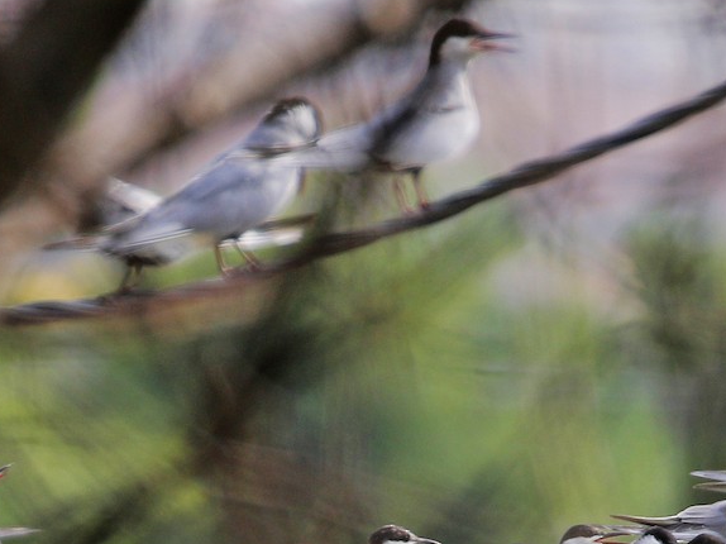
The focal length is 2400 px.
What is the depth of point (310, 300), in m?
1.144
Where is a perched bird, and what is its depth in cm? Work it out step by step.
Position in the image: (213, 199)
Endpoints: (46, 248), (316, 129)
Apparent span = sqrt((316 - 46)^2 + (248 - 129)^2) = 295 px
True span ≈ 24.0 cm
Distance = focal length * true span / apparent span = 2400 * 24.0 / 295 = 195.3 cm
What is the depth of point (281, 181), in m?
2.002
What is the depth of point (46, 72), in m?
1.381
